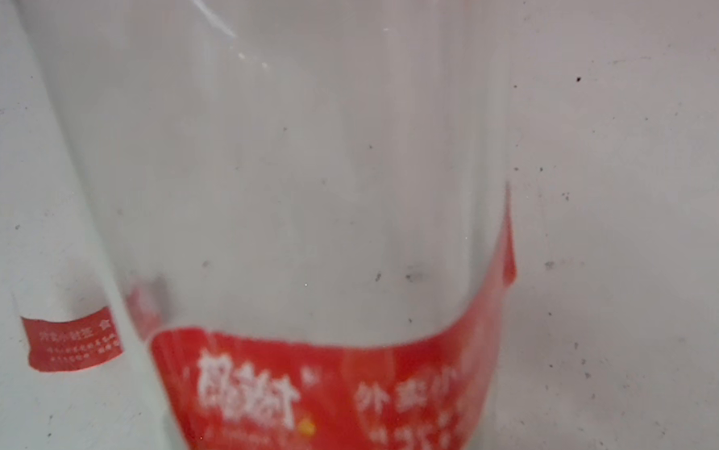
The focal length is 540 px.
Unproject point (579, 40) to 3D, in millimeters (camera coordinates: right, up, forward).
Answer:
(120, 94, 299)

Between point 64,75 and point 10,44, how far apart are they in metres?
0.041

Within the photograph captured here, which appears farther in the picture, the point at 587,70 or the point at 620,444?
the point at 587,70

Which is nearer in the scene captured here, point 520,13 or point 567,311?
point 567,311

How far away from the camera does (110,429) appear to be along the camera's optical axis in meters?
0.197

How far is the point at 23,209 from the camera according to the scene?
23.8 cm

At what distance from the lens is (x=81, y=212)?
239mm

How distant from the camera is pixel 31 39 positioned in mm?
283

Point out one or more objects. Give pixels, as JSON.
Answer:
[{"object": "bottle", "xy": [278, 128]}, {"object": "red label", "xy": [329, 405]}]

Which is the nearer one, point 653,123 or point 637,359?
point 637,359

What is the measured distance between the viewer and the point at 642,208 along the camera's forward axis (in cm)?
25.0

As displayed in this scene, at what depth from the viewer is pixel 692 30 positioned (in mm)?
306

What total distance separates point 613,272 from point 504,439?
0.282ft

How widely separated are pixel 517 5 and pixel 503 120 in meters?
0.081

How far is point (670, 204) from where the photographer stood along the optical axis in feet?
0.826

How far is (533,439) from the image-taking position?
20.1 centimetres

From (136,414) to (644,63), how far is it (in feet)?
0.959

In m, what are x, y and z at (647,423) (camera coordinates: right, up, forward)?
(0.109, -0.071, 0.206)
